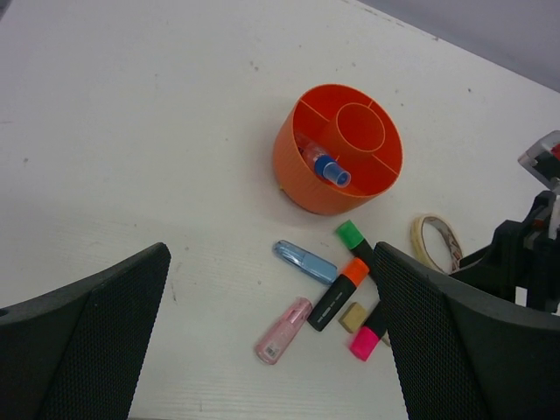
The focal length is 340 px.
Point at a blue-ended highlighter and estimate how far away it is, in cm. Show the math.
Position in the image: (311, 264)
Edge pixels: (275, 242), (335, 278)
Size in the image = sqrt((335 - 275)**2 + (278 - 242)**2) = 70 px
Real size ~ 8.7 cm
Depth = focal length * real size / size in the image = 340 * 8.7 / 70 = 42.3 cm
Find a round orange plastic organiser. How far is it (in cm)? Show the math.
Position in the image: (343, 120)
Edge pixels: (290, 197), (380, 107)
Size in the image = sqrt((380 - 290)**2 + (197 - 107)**2) = 127 px
Real size ~ 16.4 cm
Depth = focal length * real size / size in the image = 340 * 16.4 / 127 = 43.9 cm
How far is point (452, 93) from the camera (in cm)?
65.1
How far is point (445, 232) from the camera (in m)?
0.519
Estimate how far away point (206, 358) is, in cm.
35.8
